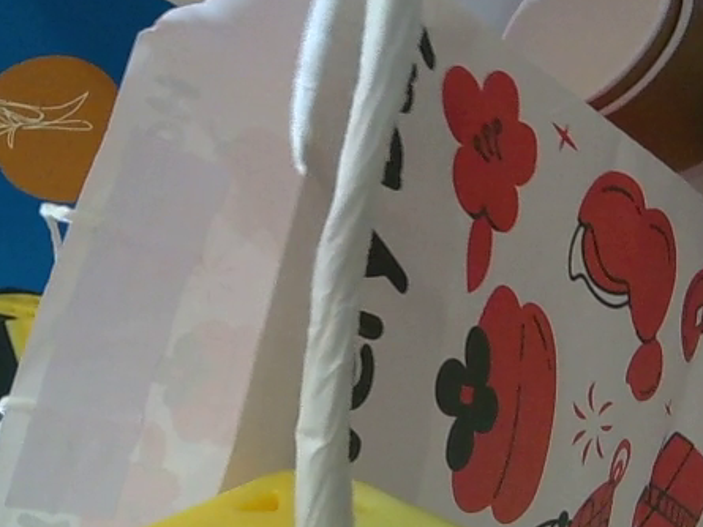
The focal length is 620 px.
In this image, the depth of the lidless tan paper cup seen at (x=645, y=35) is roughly 25.7 centimeters.
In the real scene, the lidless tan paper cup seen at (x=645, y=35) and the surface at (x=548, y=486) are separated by 18.6 centimeters, point to point.
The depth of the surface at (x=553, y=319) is 16.5 centimeters.
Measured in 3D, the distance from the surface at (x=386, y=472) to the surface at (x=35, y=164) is 65.7 centimeters.
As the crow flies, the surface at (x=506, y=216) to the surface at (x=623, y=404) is 8.4 centimeters.
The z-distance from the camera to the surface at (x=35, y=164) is 65.5 centimeters.
